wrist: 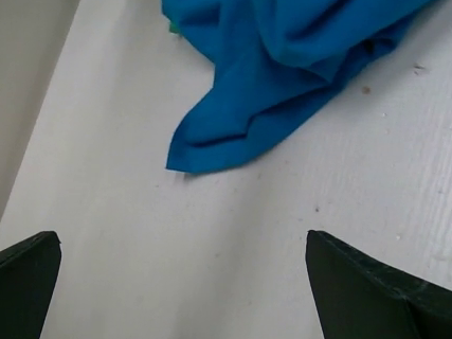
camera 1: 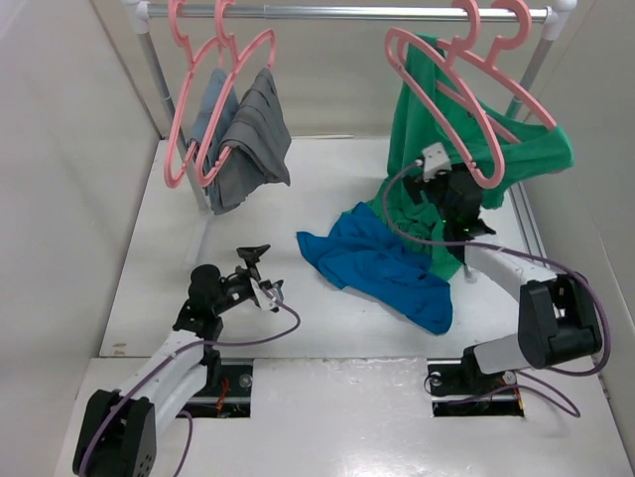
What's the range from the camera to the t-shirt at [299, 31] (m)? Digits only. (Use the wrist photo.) 0.206
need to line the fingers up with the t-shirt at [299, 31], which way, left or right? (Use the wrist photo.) right
